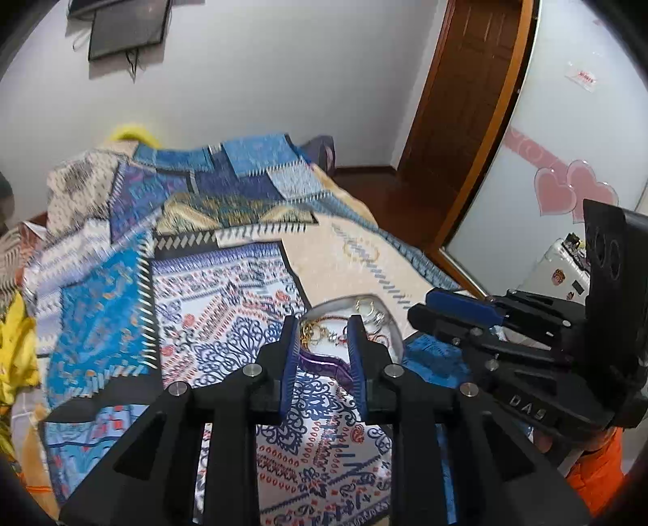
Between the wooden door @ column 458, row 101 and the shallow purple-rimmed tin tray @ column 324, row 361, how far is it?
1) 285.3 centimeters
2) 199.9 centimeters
2
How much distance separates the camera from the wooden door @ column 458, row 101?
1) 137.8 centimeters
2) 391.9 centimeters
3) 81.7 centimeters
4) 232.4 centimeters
1
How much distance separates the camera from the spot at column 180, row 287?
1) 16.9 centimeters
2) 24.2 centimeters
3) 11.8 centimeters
2
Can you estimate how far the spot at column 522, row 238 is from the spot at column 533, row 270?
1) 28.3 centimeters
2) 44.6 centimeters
1
